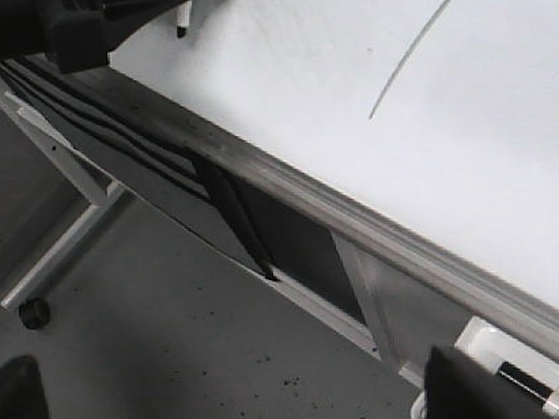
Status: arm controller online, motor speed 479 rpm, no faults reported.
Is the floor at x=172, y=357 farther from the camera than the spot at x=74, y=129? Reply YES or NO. YES.
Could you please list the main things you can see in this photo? White tabletop, metal frame, cables, caster wheel, grey floor
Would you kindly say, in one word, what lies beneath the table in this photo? Floor
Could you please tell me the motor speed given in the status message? 479 rpm
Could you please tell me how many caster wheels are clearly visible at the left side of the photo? There is one caster wheel visible there.
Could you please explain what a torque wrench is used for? A torque wrench is used to tighten a nut or bolt to a specific torque.
